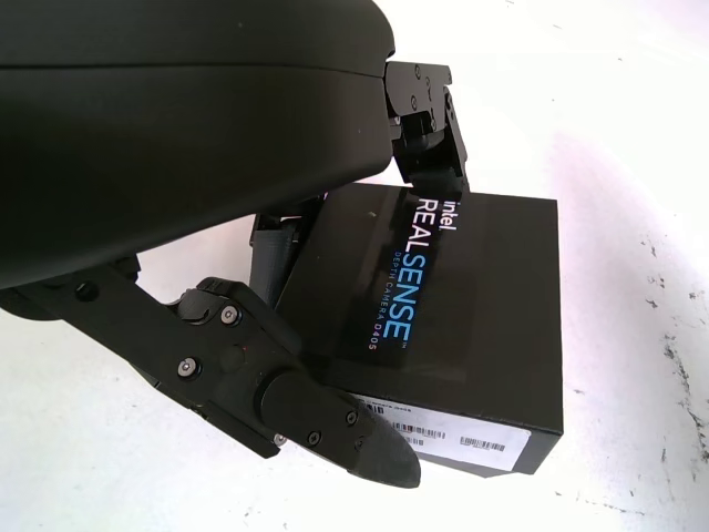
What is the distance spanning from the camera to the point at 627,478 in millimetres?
222

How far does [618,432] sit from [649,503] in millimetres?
34

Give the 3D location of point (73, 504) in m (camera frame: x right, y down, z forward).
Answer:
(-0.122, 0.106, 0.188)

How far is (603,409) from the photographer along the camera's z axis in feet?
0.79

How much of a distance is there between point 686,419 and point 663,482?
0.04m

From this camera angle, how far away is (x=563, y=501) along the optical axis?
0.21m

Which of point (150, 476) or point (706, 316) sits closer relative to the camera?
point (150, 476)

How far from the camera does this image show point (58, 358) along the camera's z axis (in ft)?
0.71

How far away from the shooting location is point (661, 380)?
25.2 centimetres

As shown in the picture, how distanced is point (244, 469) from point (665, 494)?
21.2cm

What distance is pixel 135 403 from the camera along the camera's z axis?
0.21 m

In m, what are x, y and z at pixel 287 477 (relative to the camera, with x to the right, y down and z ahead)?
(-0.031, 0.101, 0.202)

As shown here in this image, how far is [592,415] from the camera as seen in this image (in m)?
0.24

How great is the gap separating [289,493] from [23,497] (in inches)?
4.52

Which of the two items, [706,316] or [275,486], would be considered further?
[706,316]

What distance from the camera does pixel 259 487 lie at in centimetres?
19.8

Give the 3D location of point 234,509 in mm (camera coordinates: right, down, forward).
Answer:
(-53, 111, 193)

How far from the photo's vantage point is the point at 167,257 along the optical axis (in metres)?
0.26

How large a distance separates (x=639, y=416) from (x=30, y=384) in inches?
12.62

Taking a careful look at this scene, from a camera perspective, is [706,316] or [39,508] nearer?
[39,508]

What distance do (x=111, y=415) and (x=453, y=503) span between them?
16.9cm
